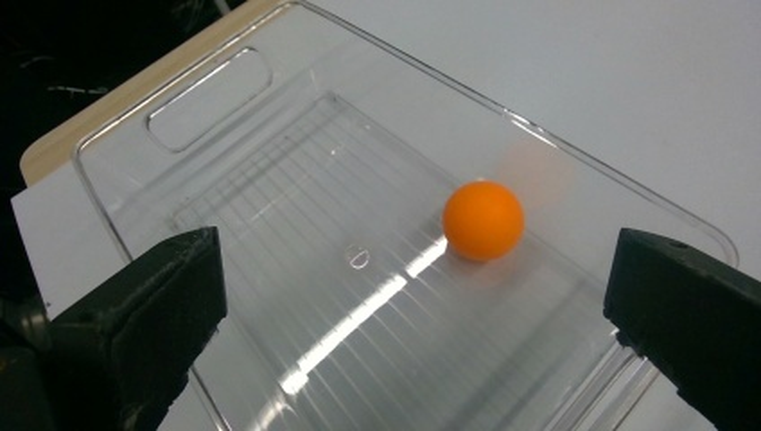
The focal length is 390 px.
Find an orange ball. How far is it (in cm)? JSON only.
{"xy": [481, 219], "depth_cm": 18.6}
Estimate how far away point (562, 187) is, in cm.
23.0
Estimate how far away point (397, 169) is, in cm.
25.8
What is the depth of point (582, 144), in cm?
24.3
